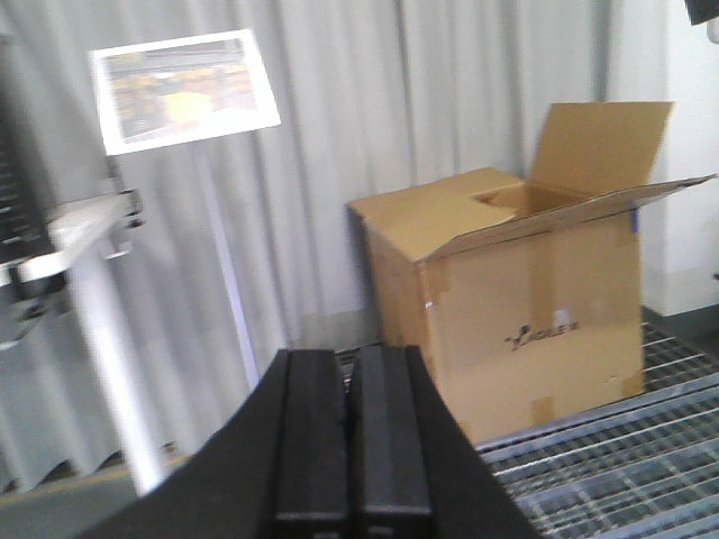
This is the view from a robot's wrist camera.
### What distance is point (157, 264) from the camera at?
about 1.59 meters

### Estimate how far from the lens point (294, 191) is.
about 1.67 meters

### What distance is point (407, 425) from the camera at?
about 0.09 meters

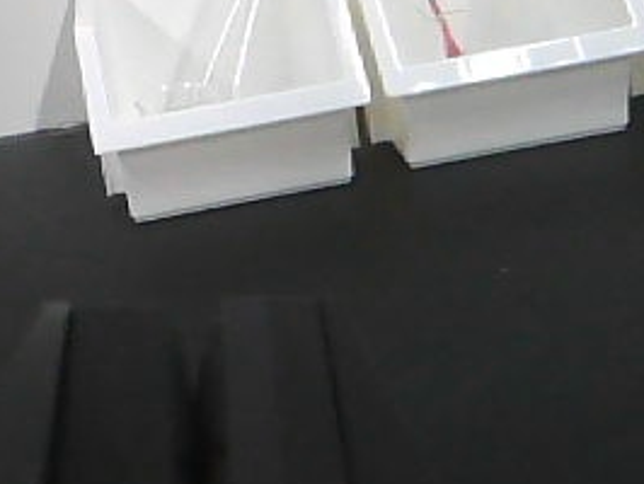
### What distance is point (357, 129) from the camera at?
about 0.67 meters

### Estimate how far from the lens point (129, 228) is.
about 0.67 meters

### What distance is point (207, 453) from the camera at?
about 0.10 meters

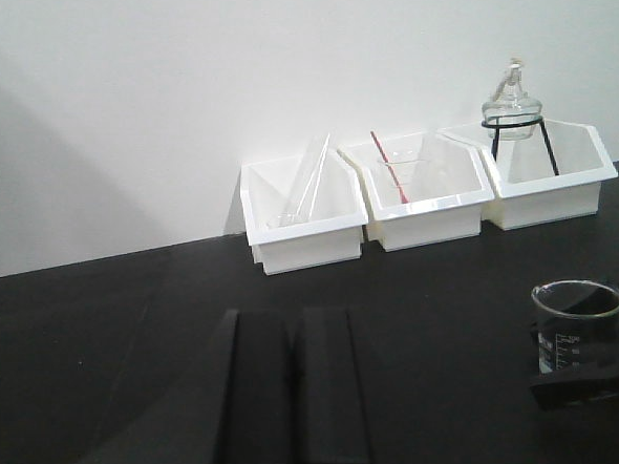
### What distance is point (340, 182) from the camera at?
about 0.72 meters

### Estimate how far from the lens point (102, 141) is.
about 0.80 meters

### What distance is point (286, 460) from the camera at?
about 0.08 meters

